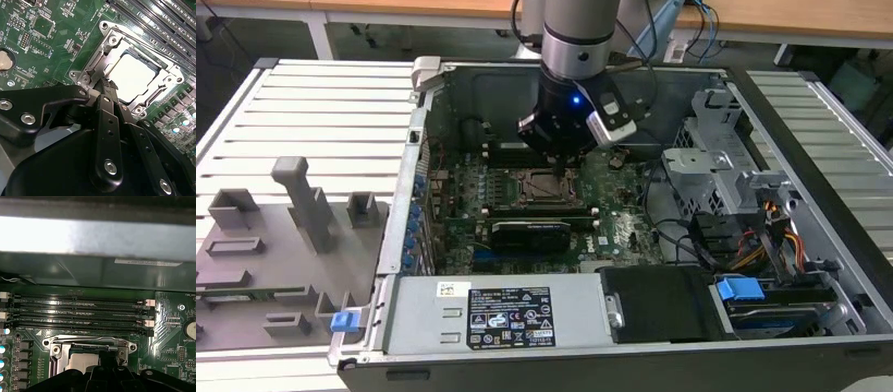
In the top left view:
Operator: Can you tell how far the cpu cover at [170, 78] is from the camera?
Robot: about 0.161 metres
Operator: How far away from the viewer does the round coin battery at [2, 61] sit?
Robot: about 0.152 metres
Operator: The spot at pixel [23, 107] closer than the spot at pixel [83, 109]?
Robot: yes
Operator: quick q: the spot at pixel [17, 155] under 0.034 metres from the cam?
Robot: no
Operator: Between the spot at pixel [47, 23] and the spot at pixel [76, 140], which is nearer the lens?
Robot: the spot at pixel [76, 140]
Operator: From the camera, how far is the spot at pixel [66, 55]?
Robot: about 0.156 metres
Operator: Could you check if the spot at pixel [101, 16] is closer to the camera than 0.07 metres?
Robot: no
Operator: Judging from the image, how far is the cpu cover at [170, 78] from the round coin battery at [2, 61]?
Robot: about 0.165 metres
